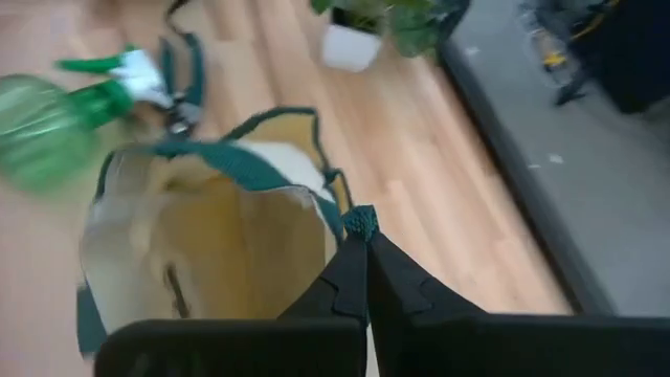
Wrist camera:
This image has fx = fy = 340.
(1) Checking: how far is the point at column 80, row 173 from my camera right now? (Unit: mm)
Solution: About 310 mm.
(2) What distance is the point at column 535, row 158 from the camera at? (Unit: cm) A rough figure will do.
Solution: About 168 cm.
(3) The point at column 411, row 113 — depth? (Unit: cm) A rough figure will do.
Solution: About 44 cm.
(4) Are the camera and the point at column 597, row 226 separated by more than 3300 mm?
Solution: No.
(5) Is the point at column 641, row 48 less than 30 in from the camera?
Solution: No.
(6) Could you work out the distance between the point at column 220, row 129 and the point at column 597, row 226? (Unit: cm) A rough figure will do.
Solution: About 187 cm.
